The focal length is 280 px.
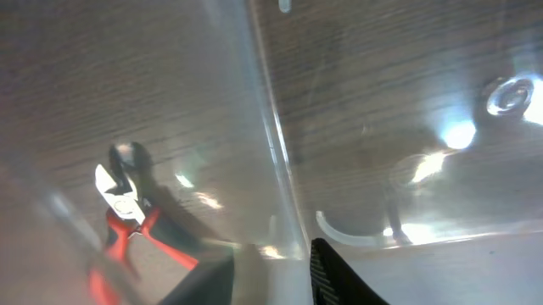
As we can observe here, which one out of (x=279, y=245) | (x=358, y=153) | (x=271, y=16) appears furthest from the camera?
(x=279, y=245)

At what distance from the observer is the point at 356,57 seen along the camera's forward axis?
9.6 centimetres

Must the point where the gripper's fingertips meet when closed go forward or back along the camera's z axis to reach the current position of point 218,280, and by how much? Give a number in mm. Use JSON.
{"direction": "back", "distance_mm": 22}

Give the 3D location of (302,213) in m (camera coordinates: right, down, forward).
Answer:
(0.015, 0.030, 0.139)

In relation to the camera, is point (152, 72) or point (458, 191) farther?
point (458, 191)

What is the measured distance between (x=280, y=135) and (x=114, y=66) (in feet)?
0.217

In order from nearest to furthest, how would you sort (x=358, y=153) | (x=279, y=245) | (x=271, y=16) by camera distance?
1. (x=271, y=16)
2. (x=358, y=153)
3. (x=279, y=245)

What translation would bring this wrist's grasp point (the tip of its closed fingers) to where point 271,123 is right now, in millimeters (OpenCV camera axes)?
(1, -46, 15)

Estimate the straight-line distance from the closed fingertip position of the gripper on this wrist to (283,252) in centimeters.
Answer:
5.2

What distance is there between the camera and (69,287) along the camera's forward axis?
181 mm

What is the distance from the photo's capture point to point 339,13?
8.8 cm

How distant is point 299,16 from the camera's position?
8.9 centimetres

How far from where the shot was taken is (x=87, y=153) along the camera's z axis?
11.9 cm

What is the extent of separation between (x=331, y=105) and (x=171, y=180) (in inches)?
3.10

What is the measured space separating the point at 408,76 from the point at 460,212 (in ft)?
0.278

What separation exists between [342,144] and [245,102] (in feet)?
0.145

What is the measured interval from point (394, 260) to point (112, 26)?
181 millimetres

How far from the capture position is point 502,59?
3.78 inches

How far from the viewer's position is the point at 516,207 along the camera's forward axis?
13.8 centimetres

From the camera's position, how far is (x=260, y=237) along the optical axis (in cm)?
14.4

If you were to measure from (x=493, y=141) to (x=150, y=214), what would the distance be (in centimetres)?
16.2

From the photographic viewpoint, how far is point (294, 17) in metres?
0.089

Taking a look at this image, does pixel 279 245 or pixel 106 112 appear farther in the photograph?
pixel 279 245

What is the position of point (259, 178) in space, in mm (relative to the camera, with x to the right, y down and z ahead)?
(-6, 12, 127)

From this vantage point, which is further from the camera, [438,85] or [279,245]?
[279,245]

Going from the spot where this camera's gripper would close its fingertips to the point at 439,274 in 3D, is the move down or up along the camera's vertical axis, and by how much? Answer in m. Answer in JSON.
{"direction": "down", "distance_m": 0.044}

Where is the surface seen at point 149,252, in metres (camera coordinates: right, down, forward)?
(-0.071, 0.057, 0.159)
